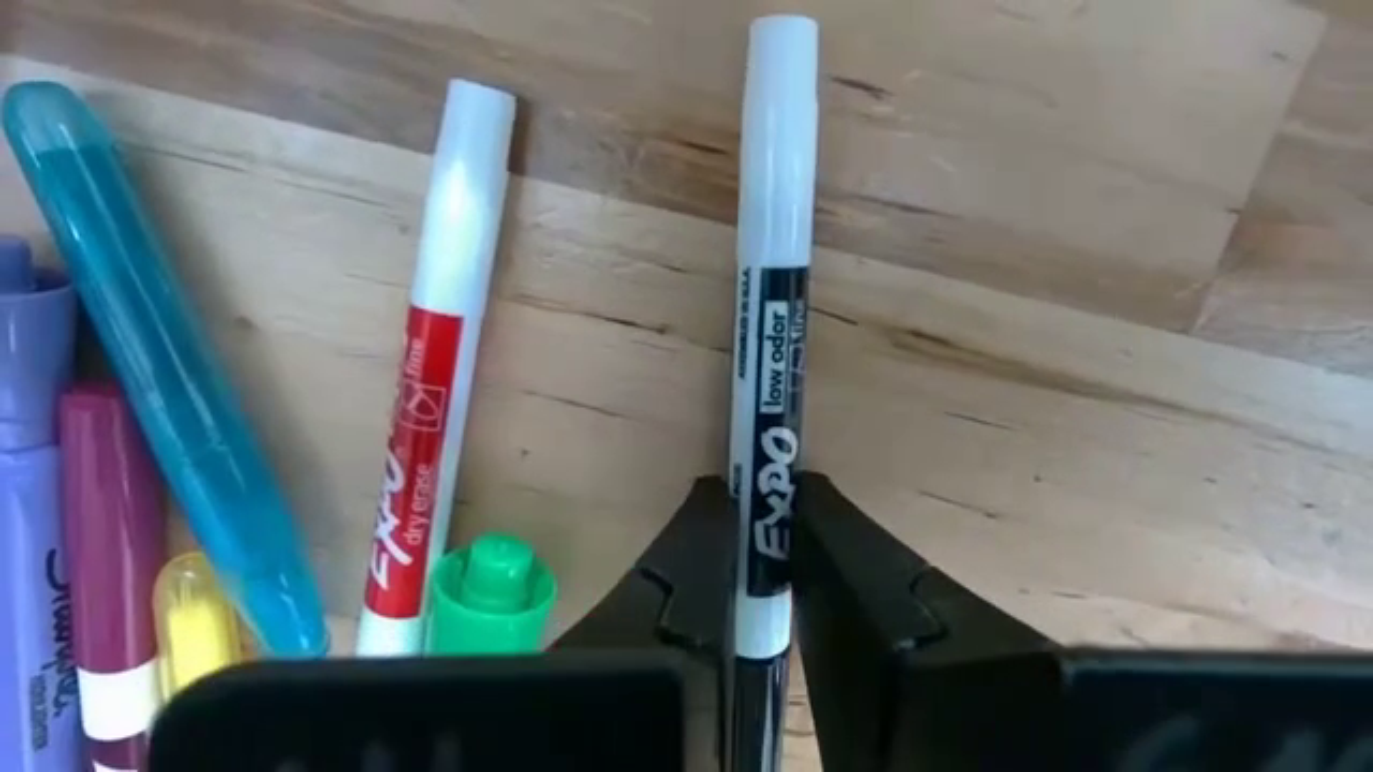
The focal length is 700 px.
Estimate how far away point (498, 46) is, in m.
0.082
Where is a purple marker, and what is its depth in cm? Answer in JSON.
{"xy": [112, 502], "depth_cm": 9.4}
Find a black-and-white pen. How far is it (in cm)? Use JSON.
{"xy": [784, 35], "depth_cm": 8.0}
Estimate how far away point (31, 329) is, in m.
0.081
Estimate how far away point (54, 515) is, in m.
0.092
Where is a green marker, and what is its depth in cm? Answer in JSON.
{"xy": [494, 590], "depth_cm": 9.3}
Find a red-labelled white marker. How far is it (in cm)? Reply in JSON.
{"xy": [464, 202], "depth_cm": 7.7}
